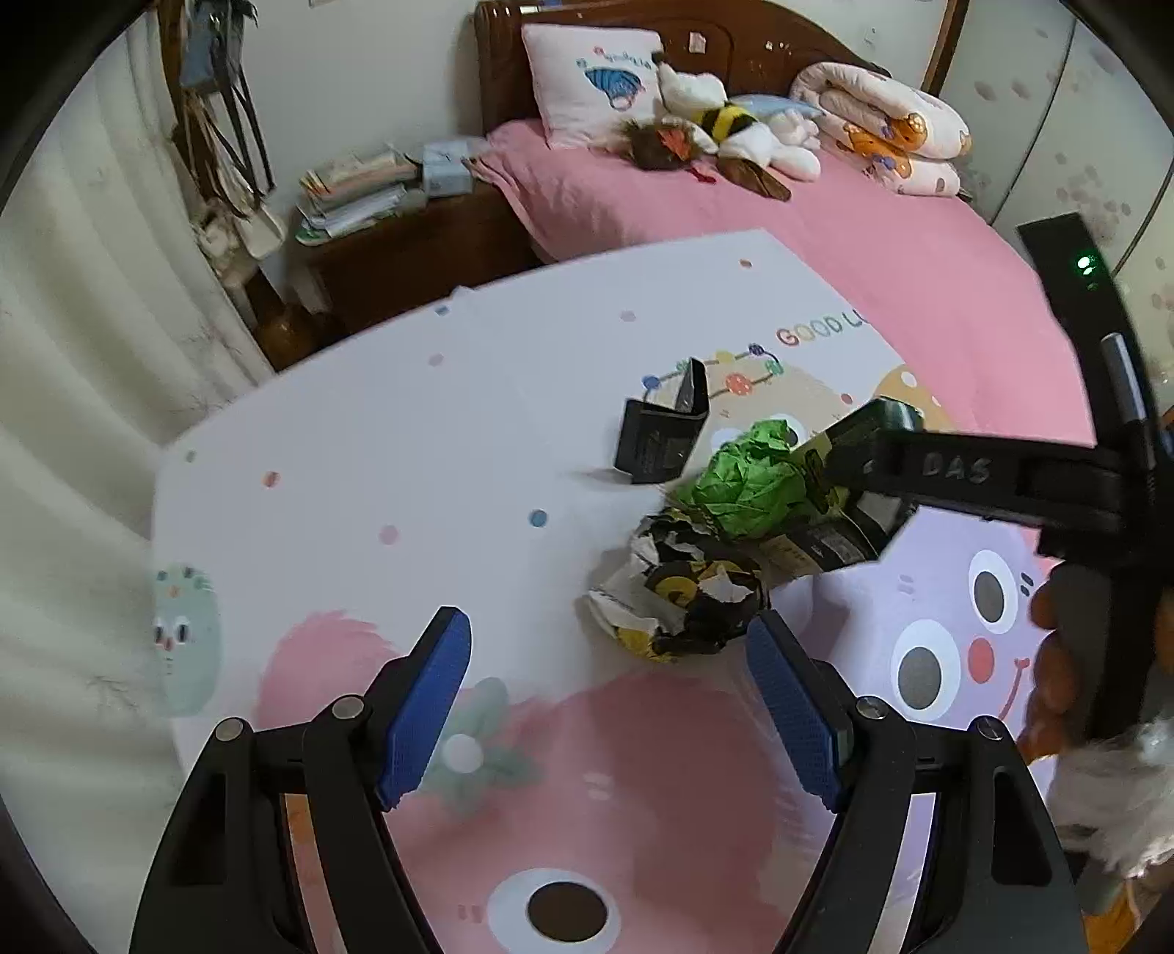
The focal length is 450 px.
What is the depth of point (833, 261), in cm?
64.5
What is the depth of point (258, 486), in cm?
25.7
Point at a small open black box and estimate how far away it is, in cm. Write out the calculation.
Pixel: (661, 434)
Edge pixels: (624, 403), (699, 436)
Span in pixels = √((699 - 624)² + (436 - 403)²) = 82 px
Actual span ≈ 4.2 cm
Depth = focal length × actual span / span in pixels = 450 × 4.2 / 82 = 23.0 cm
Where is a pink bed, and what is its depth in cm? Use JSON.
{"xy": [918, 243], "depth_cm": 77.2}
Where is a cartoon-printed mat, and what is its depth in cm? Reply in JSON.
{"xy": [412, 441], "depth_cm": 27.6}
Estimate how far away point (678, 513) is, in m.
0.23
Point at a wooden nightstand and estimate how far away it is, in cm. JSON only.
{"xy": [382, 243], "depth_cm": 77.0}
